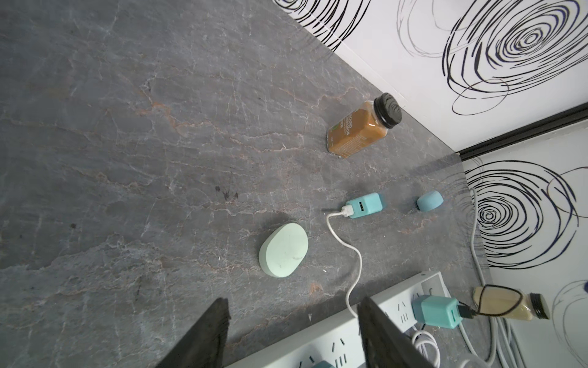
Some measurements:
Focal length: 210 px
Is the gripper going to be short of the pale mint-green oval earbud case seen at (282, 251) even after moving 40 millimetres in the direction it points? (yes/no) yes
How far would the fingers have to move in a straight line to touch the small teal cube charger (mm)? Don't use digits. two hundred twenty-six millimetres
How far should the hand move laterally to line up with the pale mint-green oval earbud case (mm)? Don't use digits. left ten millimetres
